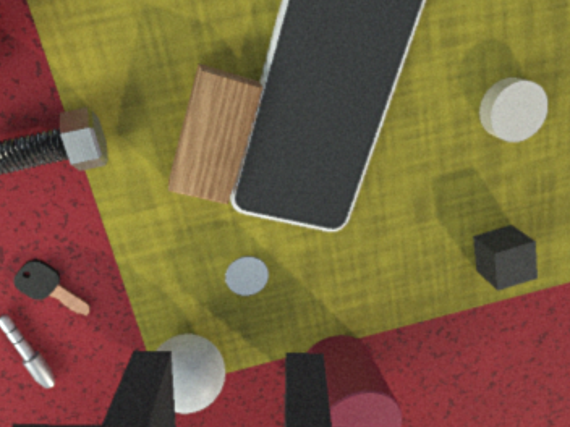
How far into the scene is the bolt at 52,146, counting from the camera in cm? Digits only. 26.2
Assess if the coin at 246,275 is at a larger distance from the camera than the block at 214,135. yes
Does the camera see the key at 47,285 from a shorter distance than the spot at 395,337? yes
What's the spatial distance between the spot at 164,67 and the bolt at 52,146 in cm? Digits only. 6.5
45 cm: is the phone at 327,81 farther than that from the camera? no
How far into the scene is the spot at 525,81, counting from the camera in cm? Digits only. 30.0
